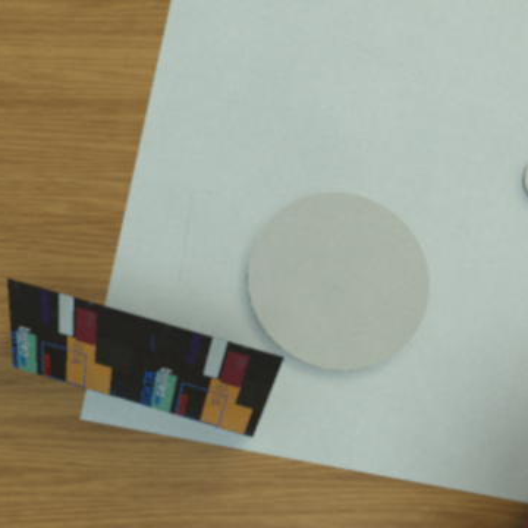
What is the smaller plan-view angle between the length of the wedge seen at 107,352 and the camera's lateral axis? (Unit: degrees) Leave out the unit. 15
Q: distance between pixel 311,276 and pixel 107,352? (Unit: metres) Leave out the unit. 0.119
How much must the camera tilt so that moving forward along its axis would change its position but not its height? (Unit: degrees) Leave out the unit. 76
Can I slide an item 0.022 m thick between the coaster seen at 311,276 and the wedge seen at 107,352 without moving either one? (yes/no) No
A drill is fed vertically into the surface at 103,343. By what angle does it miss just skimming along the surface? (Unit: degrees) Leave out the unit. 34
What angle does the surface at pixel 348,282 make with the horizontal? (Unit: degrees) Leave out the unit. 0
